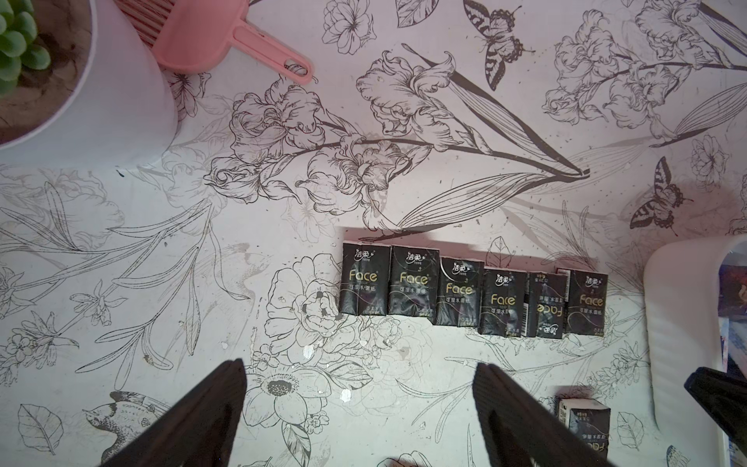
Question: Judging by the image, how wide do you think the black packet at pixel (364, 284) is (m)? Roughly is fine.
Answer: 0.04 m or so.

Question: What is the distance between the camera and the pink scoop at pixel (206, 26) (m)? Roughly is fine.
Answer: Depth: 0.24 m.

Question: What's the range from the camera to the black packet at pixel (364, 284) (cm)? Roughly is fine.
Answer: 24 cm or so.

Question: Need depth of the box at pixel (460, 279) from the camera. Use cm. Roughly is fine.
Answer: Looks like 25 cm.

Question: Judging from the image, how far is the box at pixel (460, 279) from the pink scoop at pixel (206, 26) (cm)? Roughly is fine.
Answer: They're about 33 cm apart.

